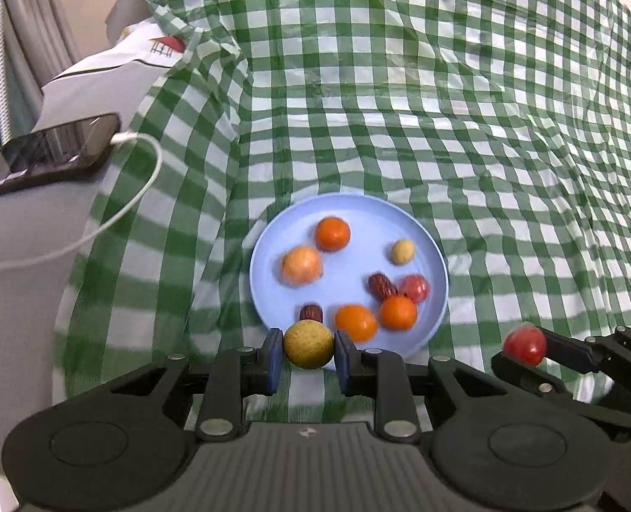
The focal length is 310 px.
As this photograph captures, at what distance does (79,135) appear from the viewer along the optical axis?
0.200 metres

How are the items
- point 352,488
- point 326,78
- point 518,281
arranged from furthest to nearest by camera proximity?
point 326,78
point 518,281
point 352,488

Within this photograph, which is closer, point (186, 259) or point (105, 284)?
point (105, 284)

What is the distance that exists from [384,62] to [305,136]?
0.227 meters

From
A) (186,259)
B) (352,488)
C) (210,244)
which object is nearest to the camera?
(352,488)

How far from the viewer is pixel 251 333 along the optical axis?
28.8 cm

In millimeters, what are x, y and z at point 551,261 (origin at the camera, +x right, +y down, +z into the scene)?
(329, 7, 343)

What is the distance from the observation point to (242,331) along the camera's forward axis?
0.288 metres

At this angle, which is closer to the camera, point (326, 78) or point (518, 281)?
point (518, 281)

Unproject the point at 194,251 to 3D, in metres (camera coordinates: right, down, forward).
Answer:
(-0.106, -0.004, 0.260)

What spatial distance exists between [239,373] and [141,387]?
0.100 ft

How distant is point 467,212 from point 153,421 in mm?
417

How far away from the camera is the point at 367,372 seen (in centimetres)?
9.4

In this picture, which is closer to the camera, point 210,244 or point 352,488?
point 352,488

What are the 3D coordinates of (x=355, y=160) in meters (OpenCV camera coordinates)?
(0.056, -0.133, 0.419)

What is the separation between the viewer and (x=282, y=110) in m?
0.480

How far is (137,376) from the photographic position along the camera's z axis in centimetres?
7.5

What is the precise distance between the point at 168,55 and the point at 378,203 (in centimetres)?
34.3

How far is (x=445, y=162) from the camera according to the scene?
43.2cm

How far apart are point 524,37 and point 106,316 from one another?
825 millimetres

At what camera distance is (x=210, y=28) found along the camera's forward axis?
416 mm

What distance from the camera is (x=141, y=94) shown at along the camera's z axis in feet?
0.889

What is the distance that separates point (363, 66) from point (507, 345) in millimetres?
511
